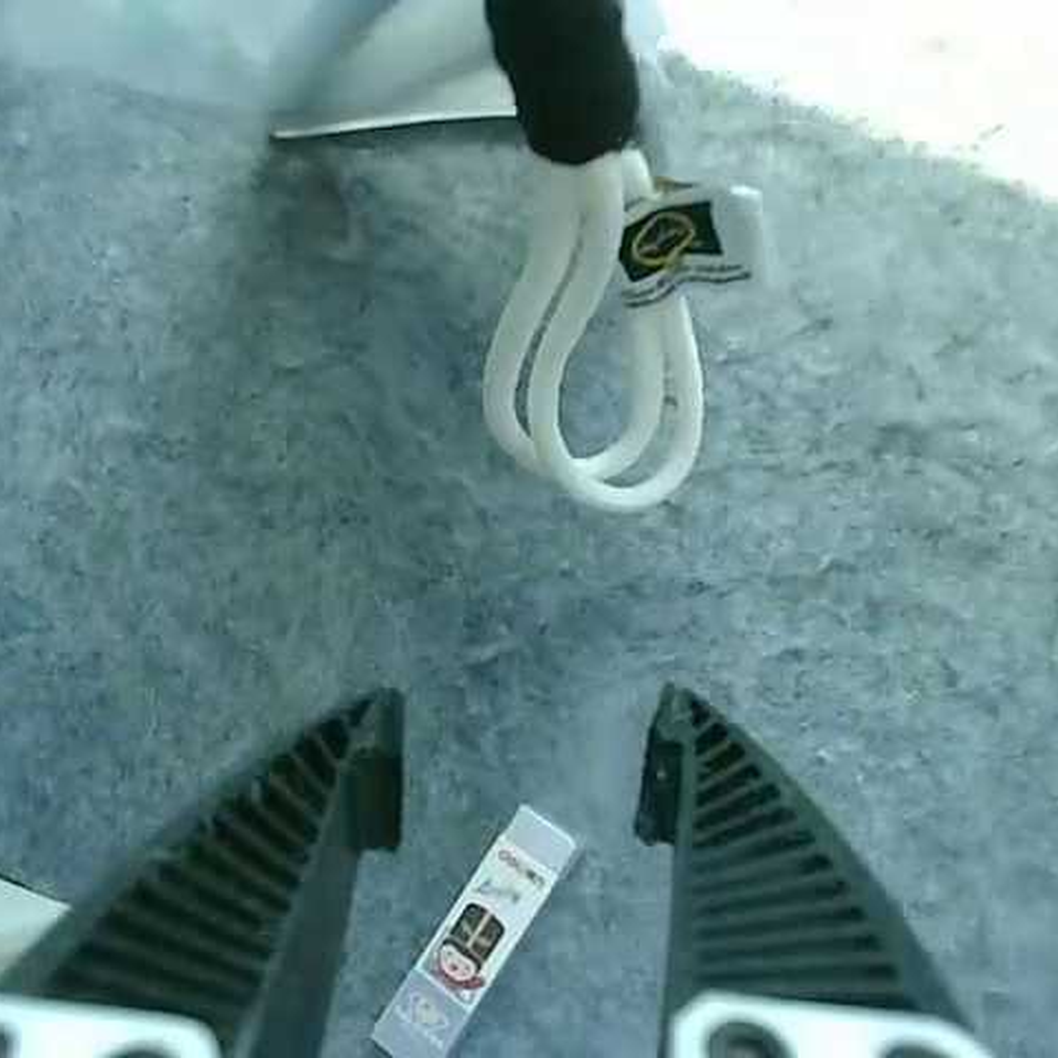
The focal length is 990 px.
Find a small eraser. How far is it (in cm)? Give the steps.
Pixel: (424, 1023)
Edges: (443, 920), (507, 960)
Apparent size = sqrt((507 - 443)^2 + (960 - 920)^2) = 75 px
Physical size: about 1.6 cm
Depth = focal length * physical size / apparent size = 990 * 1.6 / 75 = 21.1 cm
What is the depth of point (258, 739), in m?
0.258
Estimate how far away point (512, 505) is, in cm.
25.9
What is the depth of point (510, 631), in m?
0.250
